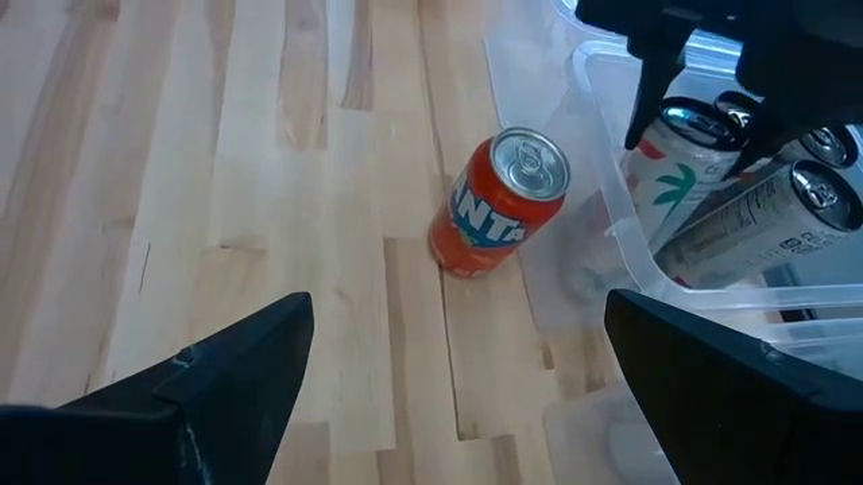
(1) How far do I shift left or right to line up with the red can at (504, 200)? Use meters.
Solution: My estimate is 0.034 m right.
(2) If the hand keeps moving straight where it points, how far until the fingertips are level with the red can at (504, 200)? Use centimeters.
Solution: I'd say 15.4 cm.
